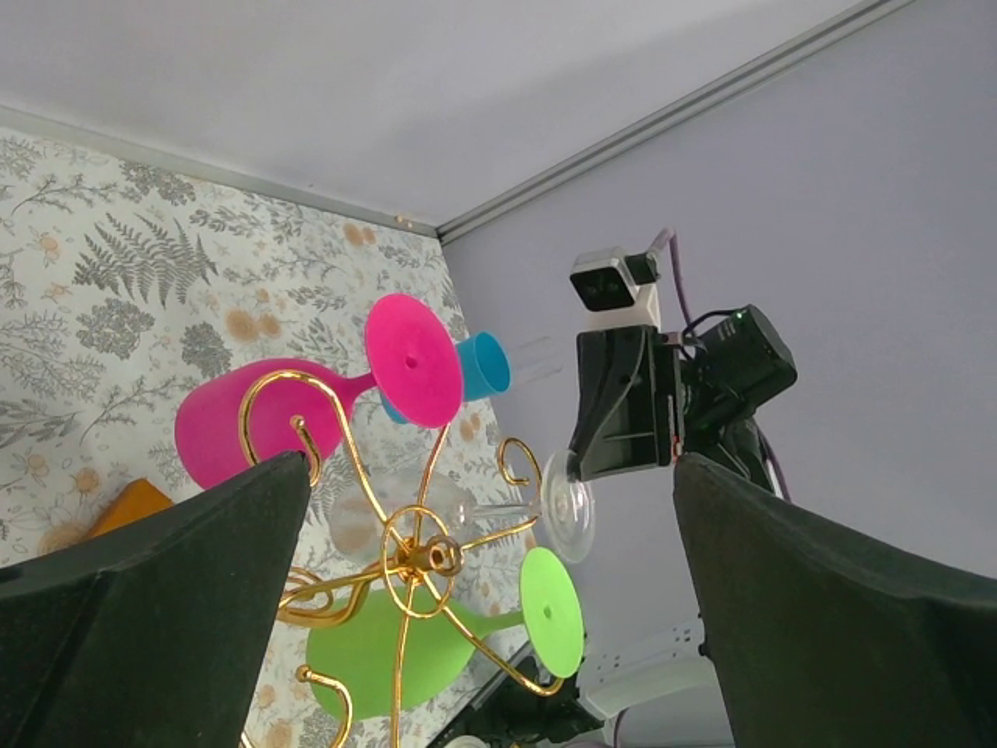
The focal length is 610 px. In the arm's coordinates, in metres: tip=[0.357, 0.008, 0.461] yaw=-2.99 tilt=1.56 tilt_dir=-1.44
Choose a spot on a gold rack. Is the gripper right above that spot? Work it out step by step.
Gold rack: pixel (416, 557)
Spot straight below the gripper: left of the picture
Error right in the picture ~ 0.116 m
Error up in the picture ~ 0.043 m
Picture right, in the arm's axes = (cos(yaw), sin(yaw)) = (cos(-2.99), sin(-2.99)) = (-0.989, -0.151)
Picture up, in the arm's axes = (-sin(yaw), cos(yaw)) = (0.151, -0.989)
Move = error right * picture right + error up * picture up = 0.116 * (-0.989, -0.151) + 0.043 * (0.151, -0.989) = (-0.108, -0.060) m
New position = tip + move = (0.357, 0.008) + (-0.108, -0.060) = (0.249, -0.052) m
Length of the move = sqrt((-0.108)**2 + (-0.060)**2) = 0.124 m
Lined up (within 0.02 m)? 0.124 >= 0.02, so no
